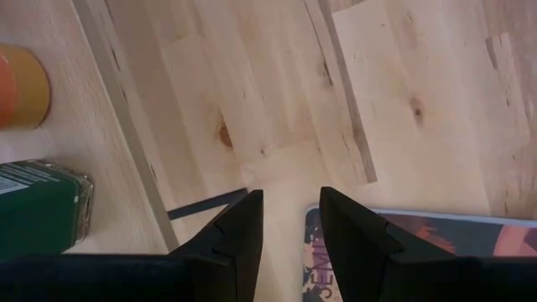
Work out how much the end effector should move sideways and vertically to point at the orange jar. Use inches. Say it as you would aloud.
Left five inches, up two inches
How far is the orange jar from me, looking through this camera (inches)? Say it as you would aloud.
Five inches
